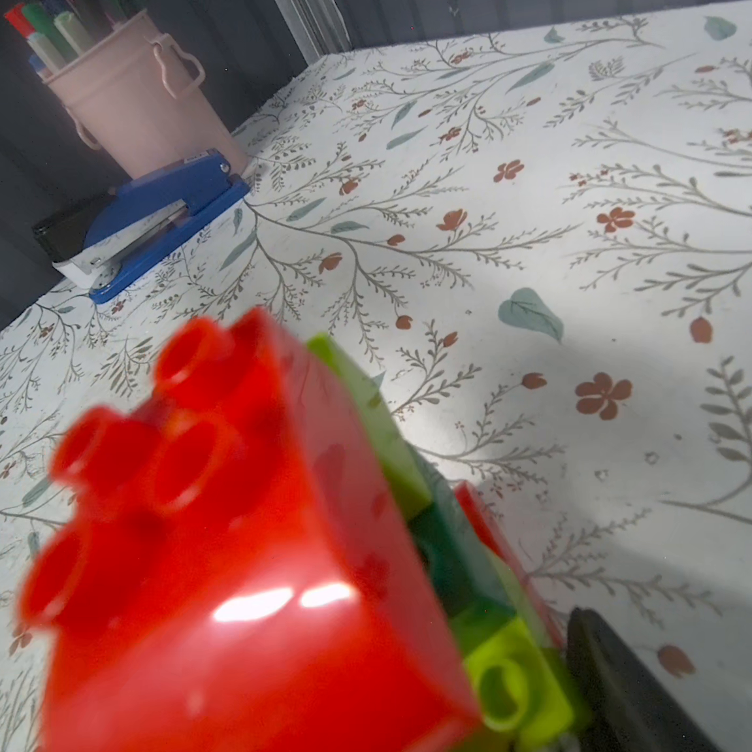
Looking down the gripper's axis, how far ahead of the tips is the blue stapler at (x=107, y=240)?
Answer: 28.9cm
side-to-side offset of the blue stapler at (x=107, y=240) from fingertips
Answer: Left: 25.7cm
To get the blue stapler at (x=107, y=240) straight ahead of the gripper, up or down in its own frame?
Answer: Up
